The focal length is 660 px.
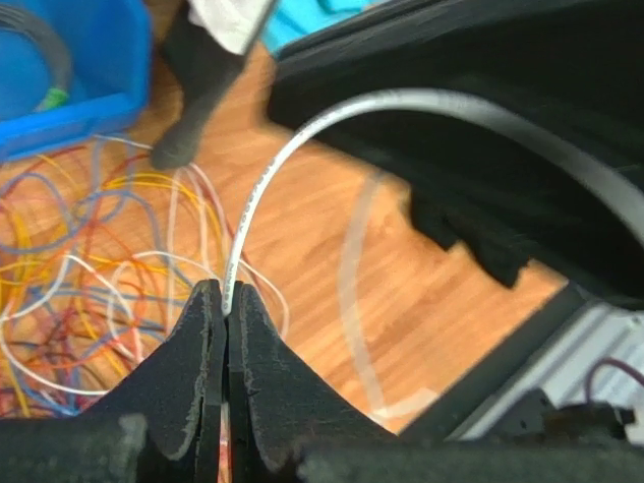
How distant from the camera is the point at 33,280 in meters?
0.436

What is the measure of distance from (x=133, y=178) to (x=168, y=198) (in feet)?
0.106

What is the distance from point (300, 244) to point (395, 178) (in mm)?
454

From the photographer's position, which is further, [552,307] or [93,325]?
[552,307]

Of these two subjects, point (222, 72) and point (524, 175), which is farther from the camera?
point (222, 72)

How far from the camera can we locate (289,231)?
581mm

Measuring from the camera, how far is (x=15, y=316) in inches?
16.43

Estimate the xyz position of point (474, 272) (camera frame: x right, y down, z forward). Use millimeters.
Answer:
(150, 30, 693)

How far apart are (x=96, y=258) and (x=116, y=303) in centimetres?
3.7

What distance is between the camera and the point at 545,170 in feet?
0.405

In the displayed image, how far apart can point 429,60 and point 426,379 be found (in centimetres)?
51.9

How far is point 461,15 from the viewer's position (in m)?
0.109

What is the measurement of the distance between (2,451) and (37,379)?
1.391 ft

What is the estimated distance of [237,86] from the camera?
61.2 centimetres

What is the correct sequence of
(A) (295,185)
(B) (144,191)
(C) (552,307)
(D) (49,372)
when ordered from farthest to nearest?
1. (C) (552,307)
2. (A) (295,185)
3. (B) (144,191)
4. (D) (49,372)

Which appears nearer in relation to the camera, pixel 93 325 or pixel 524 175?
pixel 524 175

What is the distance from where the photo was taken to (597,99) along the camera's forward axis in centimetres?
11.1

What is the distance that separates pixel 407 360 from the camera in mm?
600

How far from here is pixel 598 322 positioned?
2.538 ft

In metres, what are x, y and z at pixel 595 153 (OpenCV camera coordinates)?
(0.044, -0.015, 0.115)

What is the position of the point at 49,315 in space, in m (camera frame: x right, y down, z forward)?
(-0.187, 0.051, 0.433)

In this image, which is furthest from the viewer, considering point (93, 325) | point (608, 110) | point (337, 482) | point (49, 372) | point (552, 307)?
point (552, 307)

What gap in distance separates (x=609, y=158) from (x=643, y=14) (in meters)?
0.024
